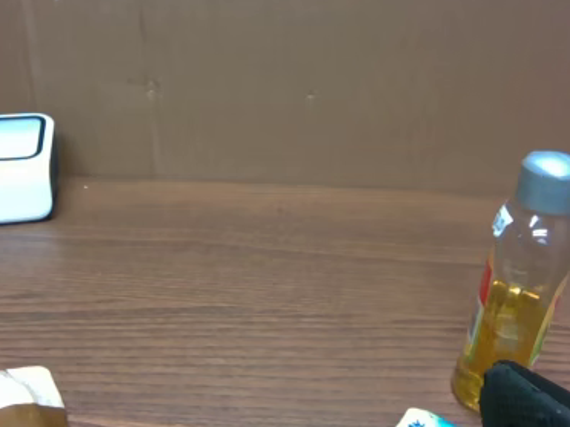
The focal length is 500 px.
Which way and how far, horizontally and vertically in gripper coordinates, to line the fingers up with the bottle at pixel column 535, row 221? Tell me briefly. Move 15.5 cm right and 4.8 cm down.
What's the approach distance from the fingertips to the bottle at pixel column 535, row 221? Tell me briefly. Something like 16.5 cm.
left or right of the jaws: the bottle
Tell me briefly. Going by the photo, right.
